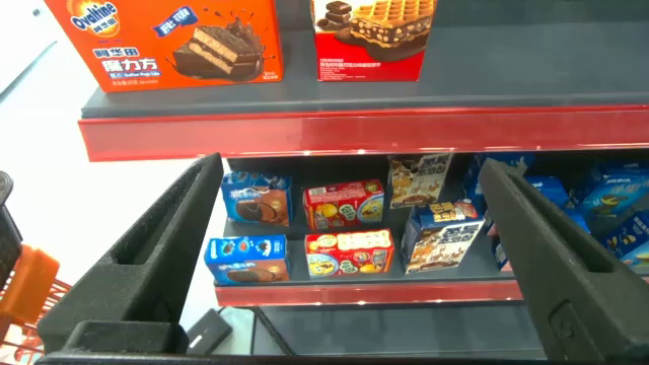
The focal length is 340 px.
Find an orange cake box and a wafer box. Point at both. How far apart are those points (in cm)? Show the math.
Orange cake box: pixel (154, 45), depth ≈ 28.2 cm
Wafer box: pixel (372, 31), depth ≈ 27.6 cm
Difference in the image plane ≈ 18.2 cm
Depth difference = 28.2 - 27.6 = 0.6 cm
Total distance = sqrt(difference in the image plane^2 + depth difference^2) = sqrt(18.2^2 + 0.6^2) = 18.2 cm
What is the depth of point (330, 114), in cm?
29.1
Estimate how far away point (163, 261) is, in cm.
8.4
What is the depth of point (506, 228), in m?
0.112
